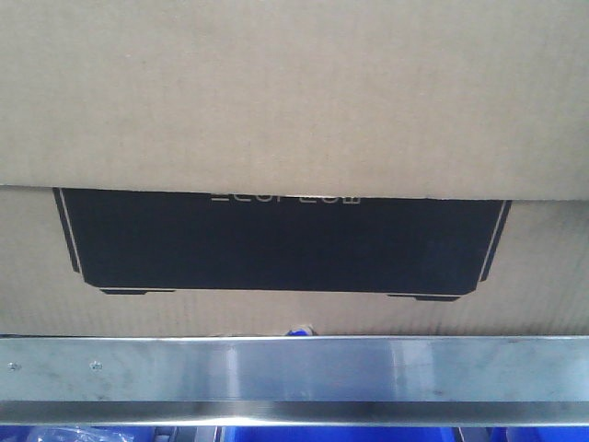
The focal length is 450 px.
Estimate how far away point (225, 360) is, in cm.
31.4
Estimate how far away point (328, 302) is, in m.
0.292
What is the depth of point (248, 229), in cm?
26.3
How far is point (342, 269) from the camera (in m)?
0.278
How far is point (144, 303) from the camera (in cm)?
29.0
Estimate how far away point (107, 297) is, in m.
0.287
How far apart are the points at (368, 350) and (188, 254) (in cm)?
13.8
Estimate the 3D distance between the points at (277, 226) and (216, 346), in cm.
10.1
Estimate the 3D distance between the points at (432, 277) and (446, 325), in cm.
4.4
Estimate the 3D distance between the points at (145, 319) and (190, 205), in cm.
9.3
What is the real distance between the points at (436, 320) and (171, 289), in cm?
17.4
